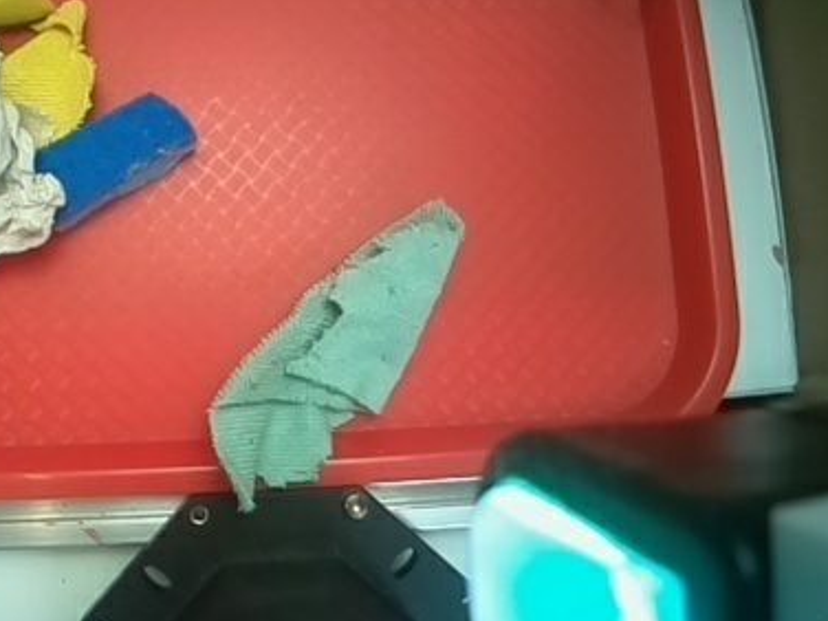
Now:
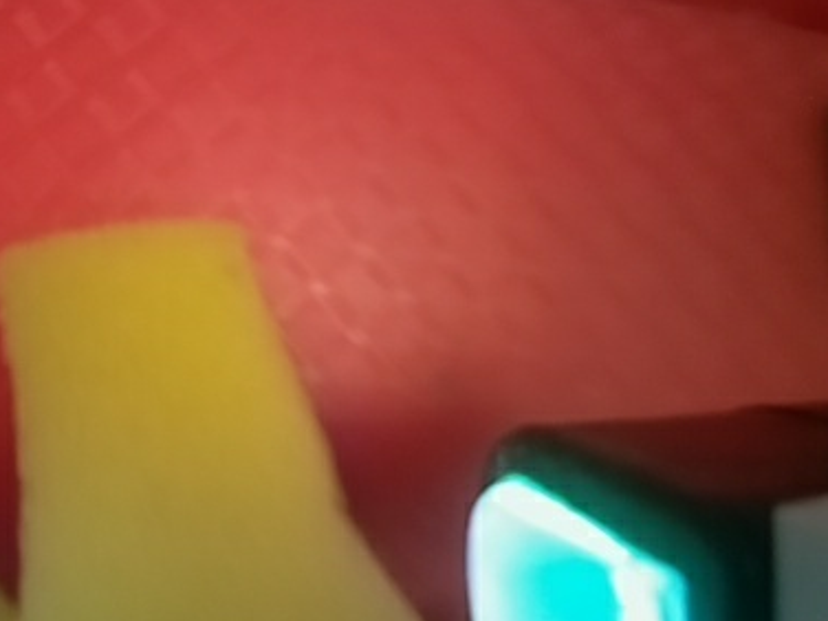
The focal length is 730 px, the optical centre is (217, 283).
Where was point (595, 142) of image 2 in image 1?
out of view
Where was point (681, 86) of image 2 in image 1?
out of view
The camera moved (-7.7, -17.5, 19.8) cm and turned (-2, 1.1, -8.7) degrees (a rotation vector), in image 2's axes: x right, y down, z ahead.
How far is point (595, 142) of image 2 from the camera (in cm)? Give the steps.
Same point in image 1: out of view, so can't triangulate
Depth by eye ≈ 11.2 cm
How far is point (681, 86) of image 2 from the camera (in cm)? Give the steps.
Same point in image 1: out of view, so can't triangulate
Depth by eye ≈ 11.3 cm
